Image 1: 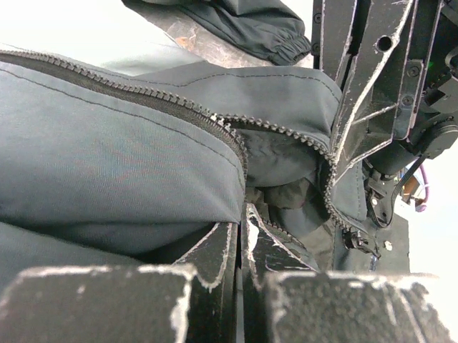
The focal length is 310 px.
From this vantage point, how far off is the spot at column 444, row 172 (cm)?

The image puts the spot at column 444, row 172 at a depth of 51.4 centimetres.

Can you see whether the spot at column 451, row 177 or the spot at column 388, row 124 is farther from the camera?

Between the spot at column 388, row 124 and the spot at column 451, row 177, the one that lies farther from the camera is the spot at column 451, row 177.

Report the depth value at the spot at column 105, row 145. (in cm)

From where the picture was taken, the spot at column 105, row 145 is about 12.3 centimetres away.

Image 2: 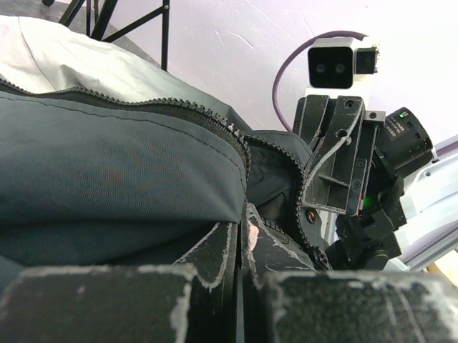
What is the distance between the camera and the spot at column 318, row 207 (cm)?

The spot at column 318, row 207 sits 22.5 centimetres from the camera.

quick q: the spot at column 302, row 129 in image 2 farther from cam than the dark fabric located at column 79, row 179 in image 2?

Yep

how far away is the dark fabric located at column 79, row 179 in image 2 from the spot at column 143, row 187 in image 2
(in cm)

The real-world distance between the spot at column 143, row 187 in image 2 and the dark fabric located at column 79, row 179 in image 2 is approximately 2.1 centimetres.

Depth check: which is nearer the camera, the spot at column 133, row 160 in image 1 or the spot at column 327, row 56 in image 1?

Between the spot at column 133, row 160 in image 1 and the spot at column 327, row 56 in image 1, the one more in the foreground is the spot at column 133, row 160 in image 1.

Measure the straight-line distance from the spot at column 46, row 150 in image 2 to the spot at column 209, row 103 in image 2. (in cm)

The spot at column 46, row 150 in image 2 and the spot at column 209, row 103 in image 2 are 46.7 centimetres apart.

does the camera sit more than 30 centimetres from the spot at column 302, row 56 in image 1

Yep

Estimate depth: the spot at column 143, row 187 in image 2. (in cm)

The spot at column 143, row 187 in image 2 sits 11.1 centimetres from the camera.

